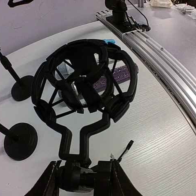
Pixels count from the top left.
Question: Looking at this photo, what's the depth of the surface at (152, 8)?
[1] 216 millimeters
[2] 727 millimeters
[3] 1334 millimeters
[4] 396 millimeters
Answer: 2

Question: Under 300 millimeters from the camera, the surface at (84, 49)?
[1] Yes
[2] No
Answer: 1

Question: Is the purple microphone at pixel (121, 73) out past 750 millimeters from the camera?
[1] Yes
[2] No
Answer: 2

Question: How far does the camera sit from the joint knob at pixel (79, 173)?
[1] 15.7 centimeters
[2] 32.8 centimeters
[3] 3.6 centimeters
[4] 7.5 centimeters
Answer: 4

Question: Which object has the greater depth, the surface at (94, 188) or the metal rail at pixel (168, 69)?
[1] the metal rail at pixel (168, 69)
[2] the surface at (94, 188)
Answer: 1

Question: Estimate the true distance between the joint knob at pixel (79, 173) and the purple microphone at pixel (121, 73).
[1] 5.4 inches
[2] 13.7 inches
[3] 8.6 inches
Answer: 2

